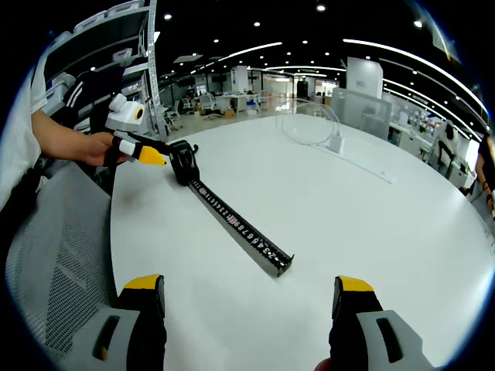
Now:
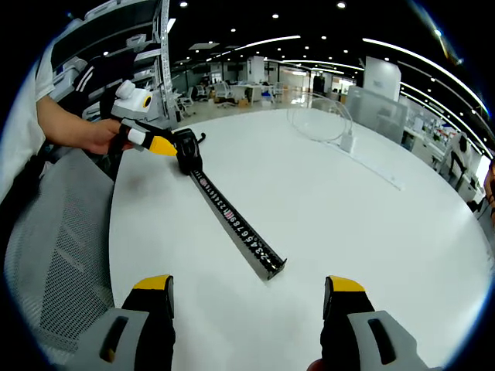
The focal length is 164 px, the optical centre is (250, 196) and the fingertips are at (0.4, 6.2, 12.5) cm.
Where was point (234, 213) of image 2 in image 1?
[238, 218]
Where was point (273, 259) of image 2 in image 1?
[281, 257]
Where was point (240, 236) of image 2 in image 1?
[246, 239]
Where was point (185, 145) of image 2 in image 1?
[182, 156]
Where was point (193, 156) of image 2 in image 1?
[190, 167]
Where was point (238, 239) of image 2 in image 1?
[244, 242]
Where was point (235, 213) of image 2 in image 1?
[238, 218]
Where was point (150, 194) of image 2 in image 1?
[149, 206]
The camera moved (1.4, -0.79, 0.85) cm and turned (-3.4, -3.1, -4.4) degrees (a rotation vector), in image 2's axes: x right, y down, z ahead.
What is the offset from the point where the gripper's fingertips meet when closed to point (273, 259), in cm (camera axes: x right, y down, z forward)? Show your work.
Match in image 1: (281, 257)
Lens distortion: small
Without the rotation = (281, 257) rotated by (3.4, 3.1, 4.4) degrees = (285, 249)
Disparity in x = 285 − 273 = 12 px
Pixels from centre = 285 − 250 = 35 px
Depth = (focal length × move right − pixels from centre × move ahead) / disparity = (164 × 1.4 − 35 × 0.85) / 12 = (229.6 − 29.75) / 12 = 199.85 / 12 = 16.7 cm
Right of the camera ≈ 2.5 cm
Down from the camera ≈ 6.8 cm
From the fingertips = (right, down, depth) − fingertips = (2.5, 6.8, 16.7) − (0.4, 6.2, 12.5) = (2.1, 0.6, 4.2) cm
Between the fingers? no
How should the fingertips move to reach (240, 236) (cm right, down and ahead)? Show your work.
Match in image 1: (246, 239)
Lens distortion: small
Without the rotation = (246, 239) rotated by (3.4, 3.1, 4.4) degrees = (252, 229)
Disparity in x = 252 − 240 = 12 px
Pixels from centre = 252 − 250 = 2 px
Depth = (focal length × move right − pixels from centre × move ahead) / disparity = (164 × 1.4 − 2 × 0.85) / 12 = (229.6 − 1.7) / 12 = 227.9 / 12 = 19.0 cm
Right of the camera ≈ -1.2 cm
Down from the camera ≈ 4.8 cm
From the fingertips = (right, down, depth) − fingertips = (-1.2, 4.8, 19.0) − (0.4, 6.2, 12.5) = (-1.6, -1.4, 6.5) cm
Between the fingers? no
